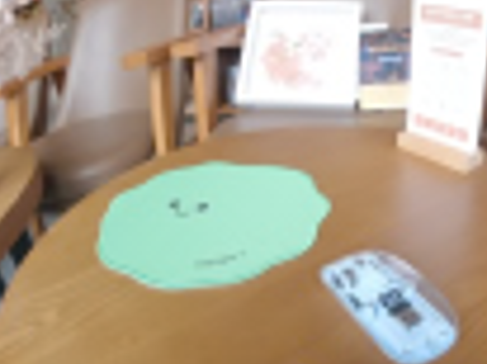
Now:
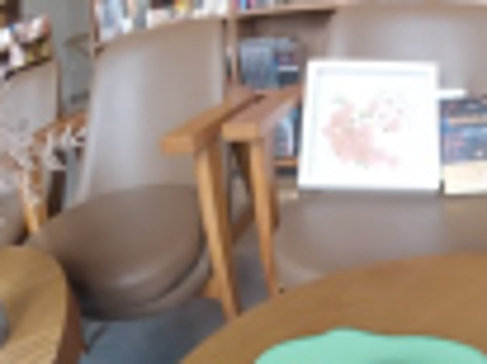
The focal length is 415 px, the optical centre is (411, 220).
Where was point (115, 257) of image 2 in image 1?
[80, 157]
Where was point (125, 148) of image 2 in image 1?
[99, 81]
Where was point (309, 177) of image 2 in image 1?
[245, 94]
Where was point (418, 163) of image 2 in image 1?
[339, 84]
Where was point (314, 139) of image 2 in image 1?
[252, 65]
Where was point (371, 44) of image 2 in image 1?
out of view
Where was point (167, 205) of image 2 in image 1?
[128, 124]
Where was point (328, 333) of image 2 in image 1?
[204, 165]
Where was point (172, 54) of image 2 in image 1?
[144, 1]
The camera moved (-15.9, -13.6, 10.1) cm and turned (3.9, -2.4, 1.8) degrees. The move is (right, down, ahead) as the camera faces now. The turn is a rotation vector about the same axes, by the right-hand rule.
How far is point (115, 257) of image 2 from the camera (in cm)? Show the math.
Match in image 1: (80, 157)
Lens distortion: too large to triangulate
Estimated depth ~ 63.2 cm
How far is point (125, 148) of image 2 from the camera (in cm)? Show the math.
Match in image 1: (99, 81)
Lens distortion: too large to triangulate
Estimated depth ~ 89.1 cm
